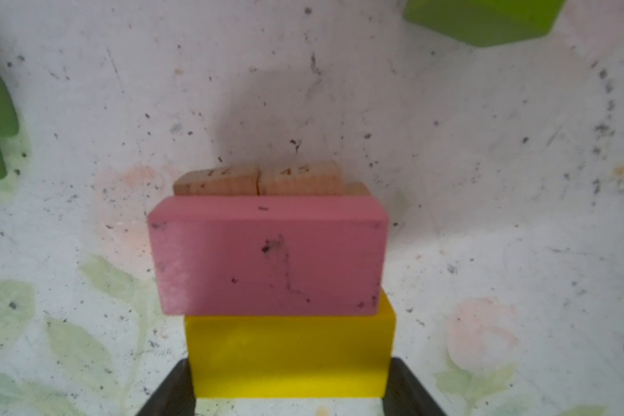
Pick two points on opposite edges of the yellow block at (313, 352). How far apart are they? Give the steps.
Physical size ≈ 5.9 cm
Edge pixels: (191, 368), (392, 343)
Size in pixels = √((392 − 191)² + (368 − 343)²) = 203 px
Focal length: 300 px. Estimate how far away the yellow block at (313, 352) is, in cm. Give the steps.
Depth = focal length × physical size ÷ size in pixels = 300 × 5.9 ÷ 203 = 8.7 cm
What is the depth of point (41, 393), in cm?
15.4
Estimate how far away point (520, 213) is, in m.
0.120
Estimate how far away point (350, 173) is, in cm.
11.5
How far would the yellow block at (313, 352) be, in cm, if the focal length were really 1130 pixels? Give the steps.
Depth = focal length × physical size ÷ size in pixels = 1130 × 5.9 ÷ 203 = 32.8 cm
